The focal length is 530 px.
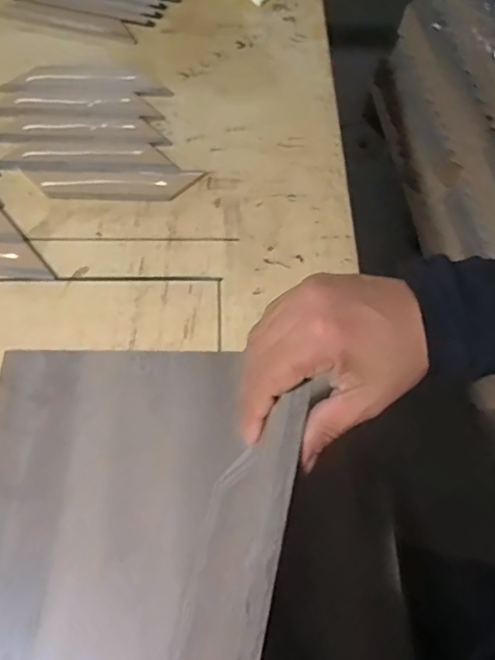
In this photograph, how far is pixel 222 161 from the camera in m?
0.651

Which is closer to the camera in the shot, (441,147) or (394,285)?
(394,285)

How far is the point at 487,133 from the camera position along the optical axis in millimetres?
1134

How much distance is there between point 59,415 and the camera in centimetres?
50.5

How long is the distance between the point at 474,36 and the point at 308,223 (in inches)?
33.40

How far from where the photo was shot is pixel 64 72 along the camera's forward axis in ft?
2.232

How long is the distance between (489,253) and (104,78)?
935 millimetres

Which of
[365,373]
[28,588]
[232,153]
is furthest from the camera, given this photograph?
[232,153]

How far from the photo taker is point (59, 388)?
0.518 m

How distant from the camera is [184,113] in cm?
67.8

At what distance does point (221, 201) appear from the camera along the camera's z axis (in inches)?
24.68

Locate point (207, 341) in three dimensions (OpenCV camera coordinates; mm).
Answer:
(-41, 11, 553)

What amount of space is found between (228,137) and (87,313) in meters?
0.294

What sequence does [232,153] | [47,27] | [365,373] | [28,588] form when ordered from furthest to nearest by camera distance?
[47,27]
[232,153]
[28,588]
[365,373]

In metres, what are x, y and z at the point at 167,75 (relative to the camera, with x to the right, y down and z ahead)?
(-0.110, -0.348, 0.701)

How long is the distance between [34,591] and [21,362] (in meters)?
0.207

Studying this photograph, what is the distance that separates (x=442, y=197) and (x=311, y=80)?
30.38 inches

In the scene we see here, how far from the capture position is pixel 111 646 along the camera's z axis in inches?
17.13

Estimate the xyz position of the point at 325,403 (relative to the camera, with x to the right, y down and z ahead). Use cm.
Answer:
(4.1, 3.8, 28.6)

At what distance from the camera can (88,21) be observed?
0.726 metres

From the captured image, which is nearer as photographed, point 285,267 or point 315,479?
point 315,479

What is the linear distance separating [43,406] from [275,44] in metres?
0.591

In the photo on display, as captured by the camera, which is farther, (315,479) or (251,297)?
(251,297)
